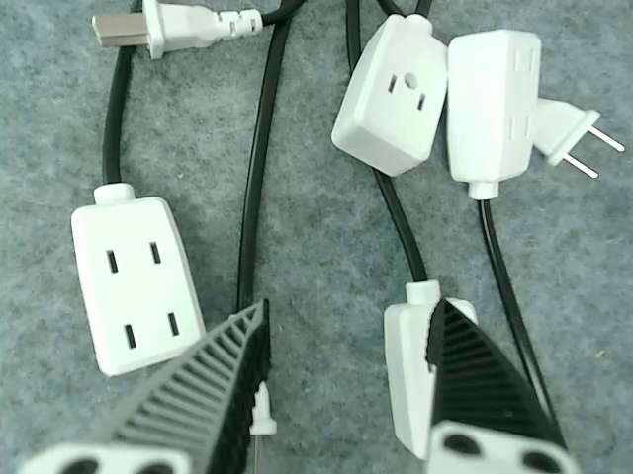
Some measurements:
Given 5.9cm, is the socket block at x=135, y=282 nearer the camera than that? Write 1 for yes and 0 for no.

0

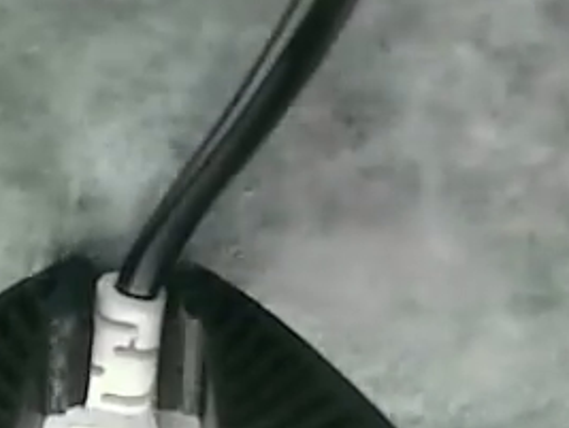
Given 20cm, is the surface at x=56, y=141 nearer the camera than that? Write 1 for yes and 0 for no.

1

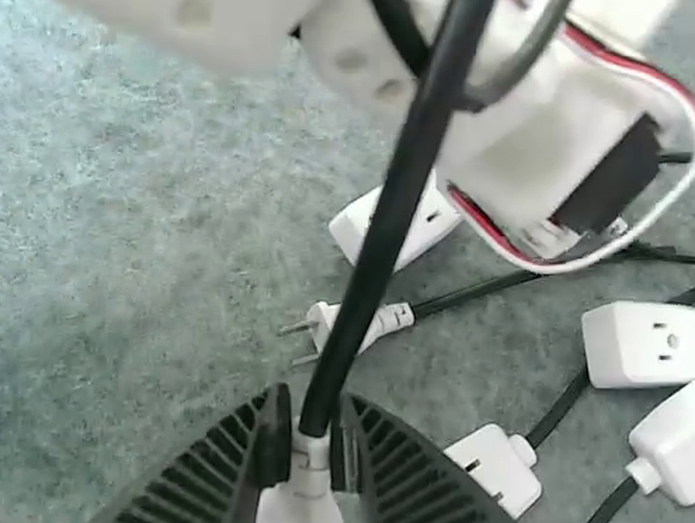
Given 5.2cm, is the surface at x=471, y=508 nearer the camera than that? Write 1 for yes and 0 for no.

0

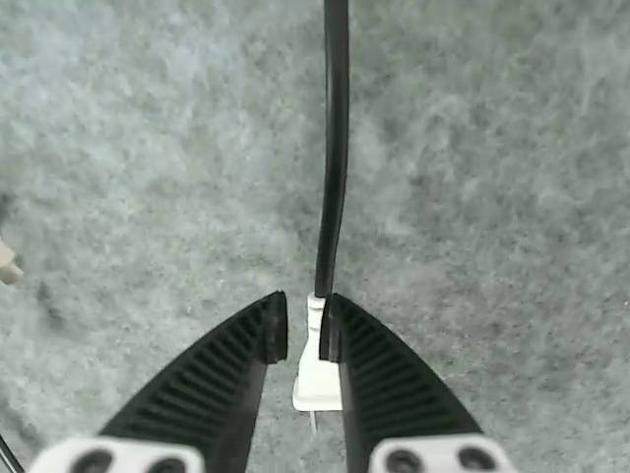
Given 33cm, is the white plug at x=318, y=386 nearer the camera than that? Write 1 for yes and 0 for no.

1

